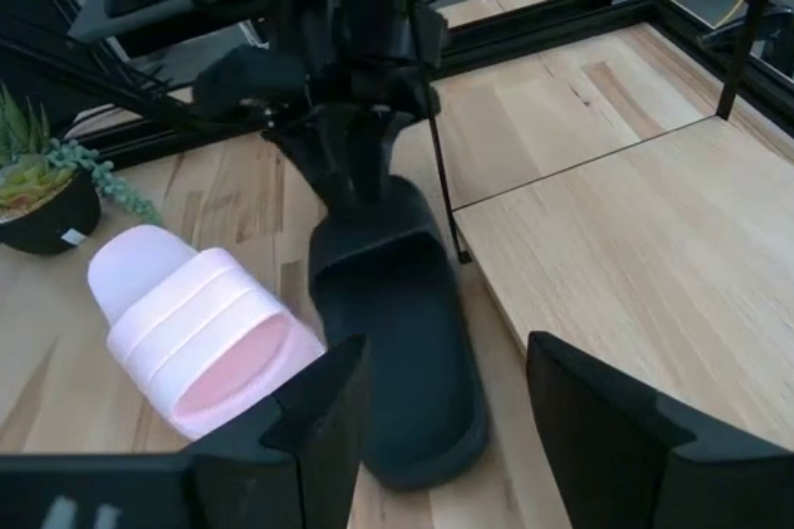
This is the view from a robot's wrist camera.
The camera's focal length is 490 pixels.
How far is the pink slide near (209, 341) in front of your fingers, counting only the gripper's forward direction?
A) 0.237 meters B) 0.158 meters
B
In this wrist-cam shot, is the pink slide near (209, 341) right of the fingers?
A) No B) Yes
A
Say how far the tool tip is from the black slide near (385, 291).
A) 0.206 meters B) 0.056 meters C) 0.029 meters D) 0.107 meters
A
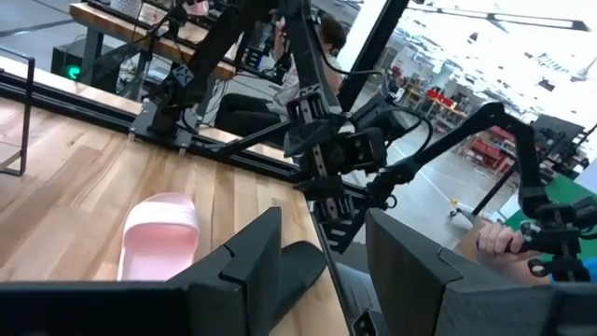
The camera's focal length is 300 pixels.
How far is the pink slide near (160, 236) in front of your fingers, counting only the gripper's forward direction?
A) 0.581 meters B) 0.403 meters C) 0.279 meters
C
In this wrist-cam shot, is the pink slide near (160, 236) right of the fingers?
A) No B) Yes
A
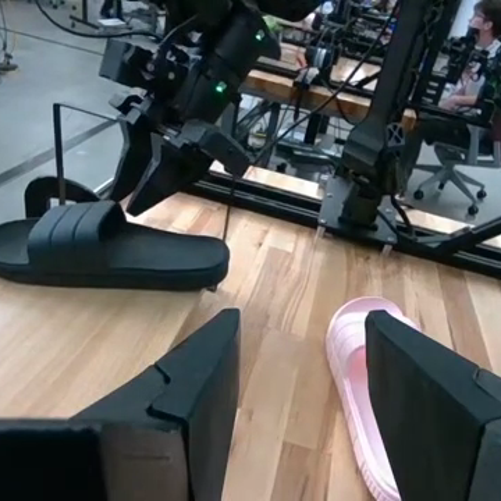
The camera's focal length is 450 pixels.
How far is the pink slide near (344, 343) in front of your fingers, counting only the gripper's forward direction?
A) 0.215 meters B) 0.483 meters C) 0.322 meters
C
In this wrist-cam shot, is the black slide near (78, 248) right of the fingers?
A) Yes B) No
B
